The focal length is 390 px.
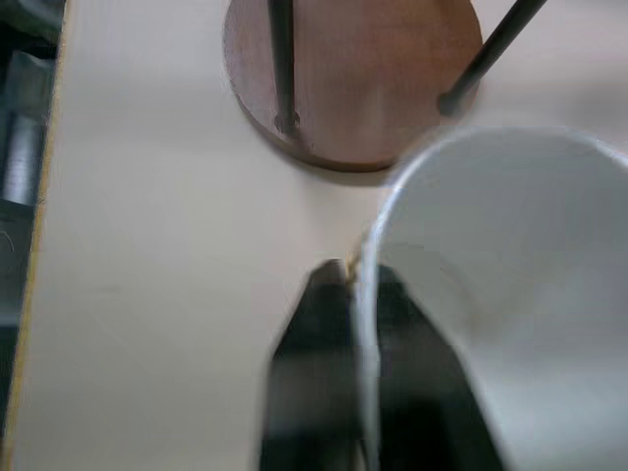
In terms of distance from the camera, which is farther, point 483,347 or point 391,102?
point 391,102

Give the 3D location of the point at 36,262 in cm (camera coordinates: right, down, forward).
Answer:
(-10.4, 1.0, 14.6)

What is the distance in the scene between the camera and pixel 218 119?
164mm

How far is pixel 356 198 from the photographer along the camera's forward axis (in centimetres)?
16.3

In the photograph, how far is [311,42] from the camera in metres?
0.165

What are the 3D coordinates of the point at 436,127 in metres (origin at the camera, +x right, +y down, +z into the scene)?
(0.054, -0.046, 0.165)

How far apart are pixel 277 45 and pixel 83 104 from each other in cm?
9.5

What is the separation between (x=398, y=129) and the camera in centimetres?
16.3

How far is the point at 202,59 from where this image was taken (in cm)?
16.7

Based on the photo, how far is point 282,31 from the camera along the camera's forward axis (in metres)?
0.110

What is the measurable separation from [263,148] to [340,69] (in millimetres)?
48

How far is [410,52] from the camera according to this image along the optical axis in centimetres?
17.0

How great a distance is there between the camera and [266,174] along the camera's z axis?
0.531 feet

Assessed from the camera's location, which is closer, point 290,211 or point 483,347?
point 483,347

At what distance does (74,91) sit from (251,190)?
8.5 centimetres

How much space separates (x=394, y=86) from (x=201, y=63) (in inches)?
3.32

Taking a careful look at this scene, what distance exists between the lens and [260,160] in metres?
0.163

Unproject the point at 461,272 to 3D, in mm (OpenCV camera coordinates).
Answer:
(51, 12, 128)

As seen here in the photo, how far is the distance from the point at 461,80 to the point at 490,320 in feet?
0.325

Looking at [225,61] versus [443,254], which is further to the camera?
[225,61]

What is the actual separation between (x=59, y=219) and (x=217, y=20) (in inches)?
4.25
